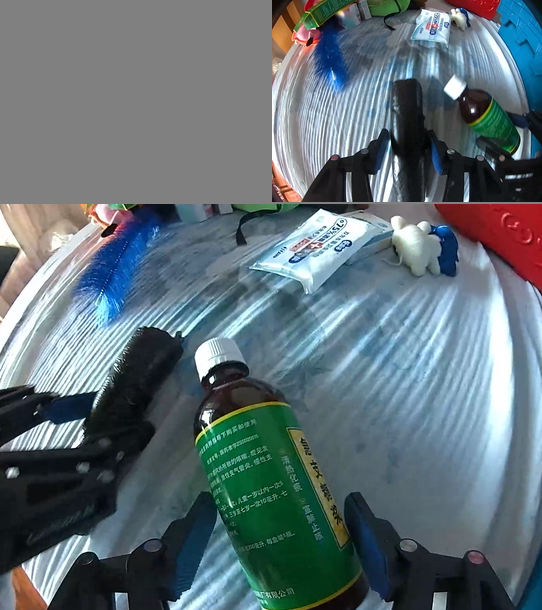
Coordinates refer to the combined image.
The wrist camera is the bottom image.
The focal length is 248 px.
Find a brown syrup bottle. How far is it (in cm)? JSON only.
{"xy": [273, 491], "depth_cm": 9.1}
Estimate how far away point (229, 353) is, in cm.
12.8
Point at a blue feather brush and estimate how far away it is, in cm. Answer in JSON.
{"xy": [113, 266], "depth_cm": 17.5}
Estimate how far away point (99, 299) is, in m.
0.18
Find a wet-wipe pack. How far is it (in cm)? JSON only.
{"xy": [313, 251], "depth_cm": 16.7}
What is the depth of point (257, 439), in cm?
9.8
